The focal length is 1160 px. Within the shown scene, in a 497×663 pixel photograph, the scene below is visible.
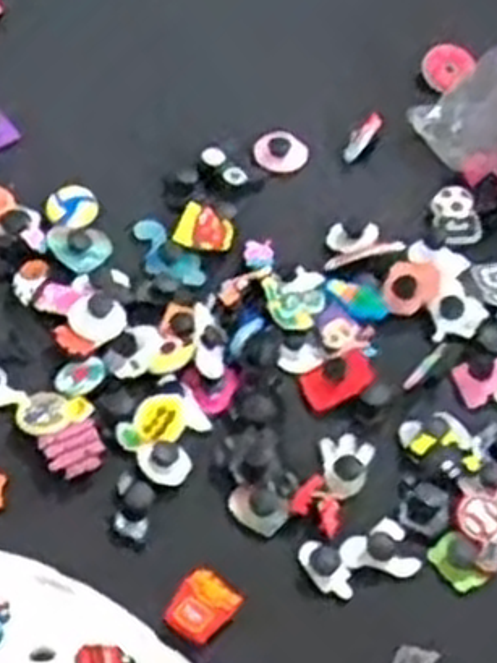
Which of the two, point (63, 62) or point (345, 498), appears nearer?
point (345, 498)

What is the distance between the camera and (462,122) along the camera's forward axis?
0.61 metres

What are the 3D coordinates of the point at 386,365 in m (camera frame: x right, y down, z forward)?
(0.059, 0.015, 0.507)

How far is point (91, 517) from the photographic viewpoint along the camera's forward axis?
45.2 centimetres

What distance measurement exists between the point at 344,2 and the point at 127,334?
0.28 m

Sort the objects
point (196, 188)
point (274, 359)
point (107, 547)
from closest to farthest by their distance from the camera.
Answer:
1. point (107, 547)
2. point (274, 359)
3. point (196, 188)

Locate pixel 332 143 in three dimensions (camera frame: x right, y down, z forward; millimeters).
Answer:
(42, -95, 591)

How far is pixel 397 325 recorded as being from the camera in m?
0.52

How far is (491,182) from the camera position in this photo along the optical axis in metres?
0.58

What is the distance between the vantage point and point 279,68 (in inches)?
24.30

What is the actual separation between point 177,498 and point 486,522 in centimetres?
12.2

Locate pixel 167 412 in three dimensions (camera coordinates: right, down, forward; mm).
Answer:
(-34, 34, 482)

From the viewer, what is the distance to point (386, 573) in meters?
0.45

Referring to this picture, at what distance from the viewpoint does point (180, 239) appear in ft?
1.79

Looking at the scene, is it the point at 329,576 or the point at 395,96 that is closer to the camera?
the point at 329,576

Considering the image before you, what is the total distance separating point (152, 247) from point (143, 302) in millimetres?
39

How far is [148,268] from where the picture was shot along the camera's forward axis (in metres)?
0.54

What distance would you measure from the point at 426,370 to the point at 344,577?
10.1cm

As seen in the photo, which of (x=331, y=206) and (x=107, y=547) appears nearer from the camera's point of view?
(x=107, y=547)

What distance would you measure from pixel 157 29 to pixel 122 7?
2.8 centimetres

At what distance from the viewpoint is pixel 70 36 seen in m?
0.62

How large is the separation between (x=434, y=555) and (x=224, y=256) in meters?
0.17

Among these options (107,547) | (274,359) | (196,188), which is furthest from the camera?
(196,188)
